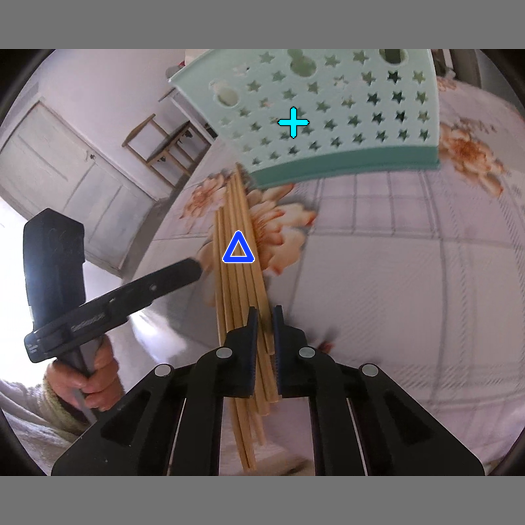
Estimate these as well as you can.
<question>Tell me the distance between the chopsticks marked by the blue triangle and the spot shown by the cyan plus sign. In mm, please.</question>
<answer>108 millimeters.</answer>
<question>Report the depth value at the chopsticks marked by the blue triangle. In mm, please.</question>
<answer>167 millimeters.</answer>
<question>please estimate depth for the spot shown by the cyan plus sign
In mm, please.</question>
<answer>118 millimeters.</answer>
